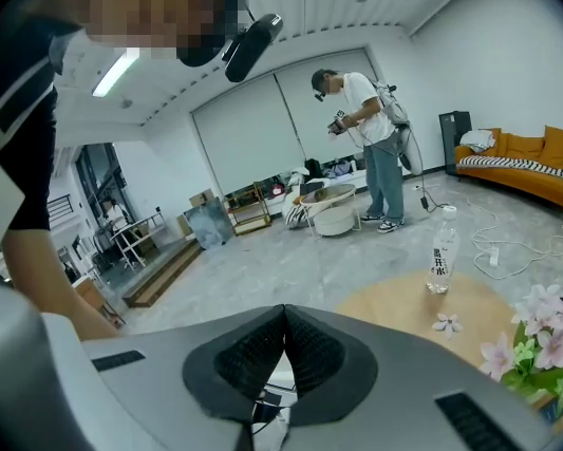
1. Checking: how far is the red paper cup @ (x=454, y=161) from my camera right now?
This image doesn't seem to have a red paper cup in it.
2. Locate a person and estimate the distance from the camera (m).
(x=372, y=142), 1.07 metres
